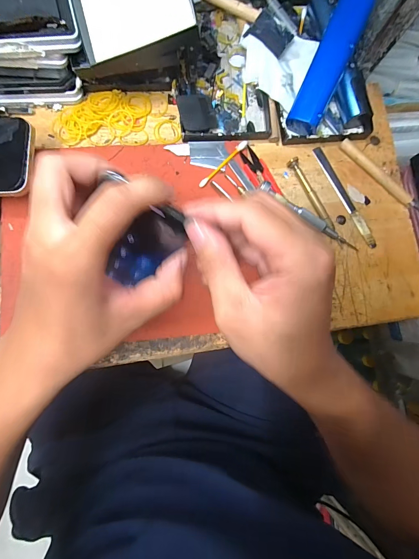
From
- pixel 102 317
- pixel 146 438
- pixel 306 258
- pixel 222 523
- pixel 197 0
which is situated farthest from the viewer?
pixel 146 438

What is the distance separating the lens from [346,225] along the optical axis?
33.5 centimetres

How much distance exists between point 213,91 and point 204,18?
9.0cm

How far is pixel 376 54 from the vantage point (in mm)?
333

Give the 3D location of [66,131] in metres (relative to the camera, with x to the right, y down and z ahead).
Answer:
(-0.151, -0.157, 0.312)

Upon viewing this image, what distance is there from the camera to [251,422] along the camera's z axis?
443 mm

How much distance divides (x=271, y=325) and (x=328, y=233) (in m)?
0.196

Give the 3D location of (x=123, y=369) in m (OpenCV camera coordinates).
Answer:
(-0.126, 0.131, 0.440)

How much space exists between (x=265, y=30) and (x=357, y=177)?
0.189m

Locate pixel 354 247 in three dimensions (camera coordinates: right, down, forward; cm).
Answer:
(15.9, -3.5, 33.3)

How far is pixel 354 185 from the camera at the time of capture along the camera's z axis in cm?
34.3

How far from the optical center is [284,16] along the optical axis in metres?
0.330

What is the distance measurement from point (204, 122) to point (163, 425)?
0.393 m

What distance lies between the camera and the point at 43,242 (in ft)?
0.544

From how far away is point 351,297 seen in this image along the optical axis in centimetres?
32.7

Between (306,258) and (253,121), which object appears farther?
(253,121)

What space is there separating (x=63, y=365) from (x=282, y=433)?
0.336 metres

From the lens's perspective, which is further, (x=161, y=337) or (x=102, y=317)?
(x=161, y=337)

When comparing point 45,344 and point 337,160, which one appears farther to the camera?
point 337,160

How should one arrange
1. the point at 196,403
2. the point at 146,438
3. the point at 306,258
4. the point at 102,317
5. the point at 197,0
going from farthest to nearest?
the point at 196,403
the point at 146,438
the point at 197,0
the point at 102,317
the point at 306,258

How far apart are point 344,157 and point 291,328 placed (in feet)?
0.880

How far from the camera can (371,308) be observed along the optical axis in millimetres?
327

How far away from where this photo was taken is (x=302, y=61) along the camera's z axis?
0.337 metres
